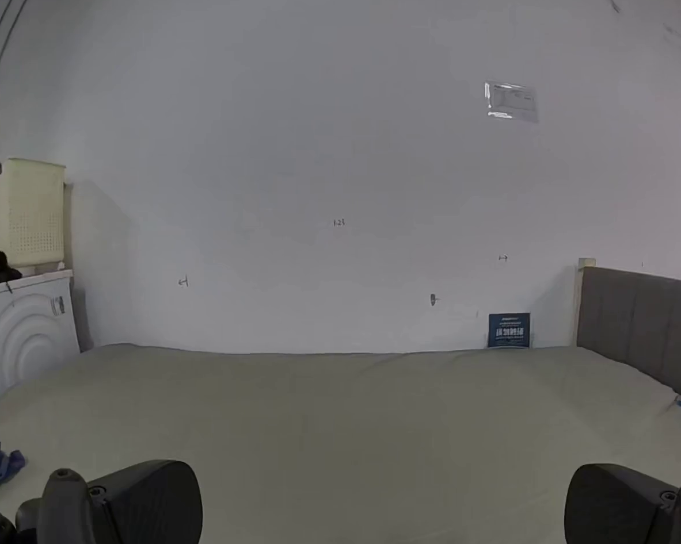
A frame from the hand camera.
* **point (647,349) camera range (inches):** 23.8
* **point (515,109) → point (647,349) length (inches):** 39.0
* **depth order point (335,462) vs point (515,109) - farther:** point (515,109)
* **point (290,337) range from camera (inches):** 47.6
* **deeper object, point (274,299) vs point (228,428):** point (274,299)
* **point (638,285) depth from viewpoint (inches):** 26.9
* **point (274,299) distance from point (335,462) (inches):** 30.3
* **d(point (638,285), point (290,337)) (inches):** 47.1
